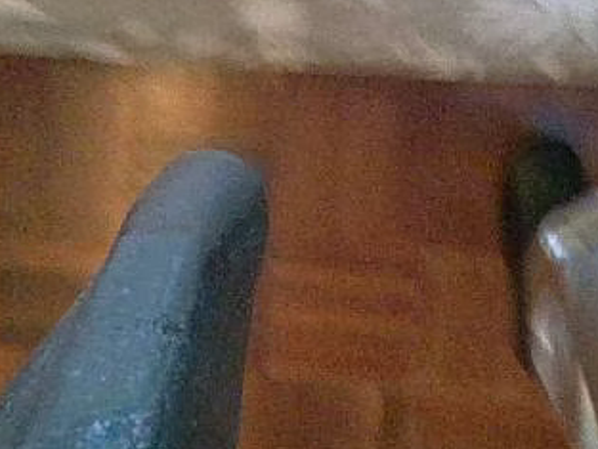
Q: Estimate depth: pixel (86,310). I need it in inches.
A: 2.7 in
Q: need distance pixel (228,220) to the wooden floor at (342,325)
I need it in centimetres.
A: 62.4 cm
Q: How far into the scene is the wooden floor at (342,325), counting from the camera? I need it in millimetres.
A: 701 mm
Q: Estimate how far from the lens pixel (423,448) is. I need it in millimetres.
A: 714 mm
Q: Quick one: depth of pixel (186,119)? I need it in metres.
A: 0.684 m
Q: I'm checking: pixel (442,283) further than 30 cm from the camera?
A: Yes
